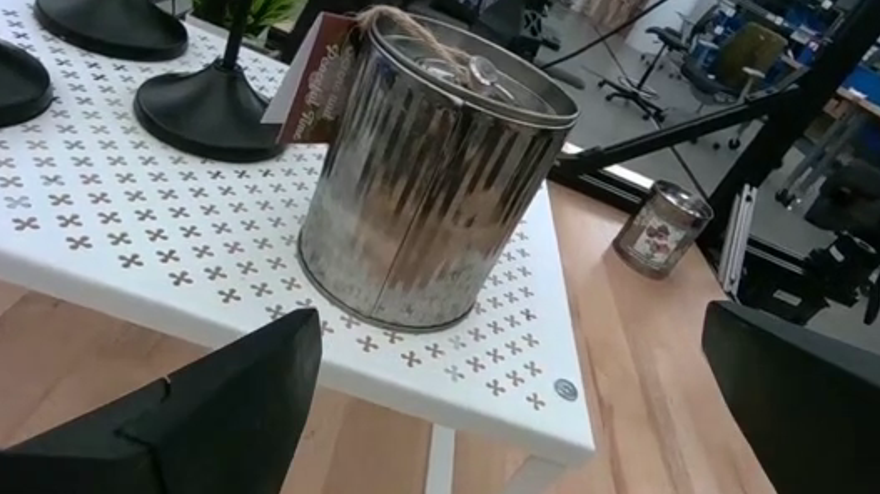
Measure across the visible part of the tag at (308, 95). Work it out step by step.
Real size ≈ 4.8 cm
Endpoints: (292, 142), (337, 15)
Size in pixels = √((337 − 292)² + (142 − 15)²) = 135 px
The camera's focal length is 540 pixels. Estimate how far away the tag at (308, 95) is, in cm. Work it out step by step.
Distance from the camera = focal length × real size / size in pixels = 540 × 4.8 / 135 = 19.2 cm
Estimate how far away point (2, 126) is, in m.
0.20
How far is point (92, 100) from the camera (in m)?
0.23
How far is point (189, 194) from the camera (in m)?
0.21
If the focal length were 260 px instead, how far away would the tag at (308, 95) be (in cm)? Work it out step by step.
Distance from the camera = focal length × real size / size in pixels = 260 × 4.8 / 135 = 9.2 cm
